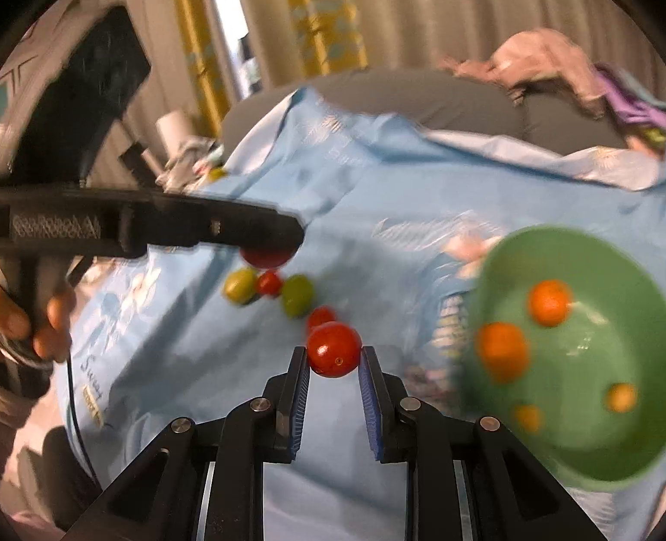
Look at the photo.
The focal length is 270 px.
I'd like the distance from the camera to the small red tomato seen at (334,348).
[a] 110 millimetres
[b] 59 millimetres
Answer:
[a] 110 millimetres
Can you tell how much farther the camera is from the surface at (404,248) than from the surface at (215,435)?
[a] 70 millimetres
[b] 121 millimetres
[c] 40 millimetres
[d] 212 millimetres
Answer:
[d] 212 millimetres
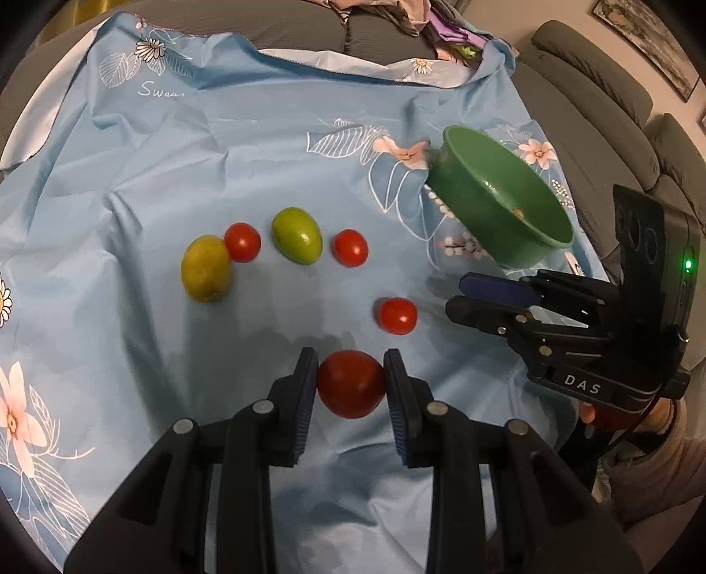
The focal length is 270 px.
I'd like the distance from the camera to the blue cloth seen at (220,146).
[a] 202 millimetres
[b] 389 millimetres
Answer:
[a] 202 millimetres
